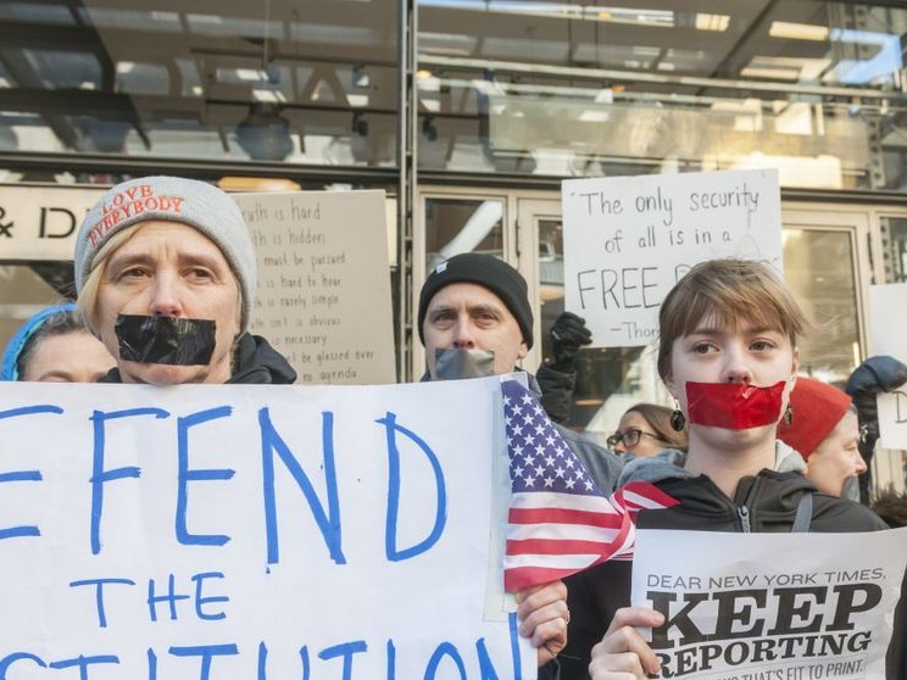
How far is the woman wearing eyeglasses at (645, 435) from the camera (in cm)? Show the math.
Edge pixels: (606, 439), (685, 439)
Actual size: about 26.5 cm
Size in the image = 685 - 606 = 79 px
Focal length: about 990 px
Depth = focal length * actual size / size in the image = 990 * 26.5 / 79 = 332.1 cm
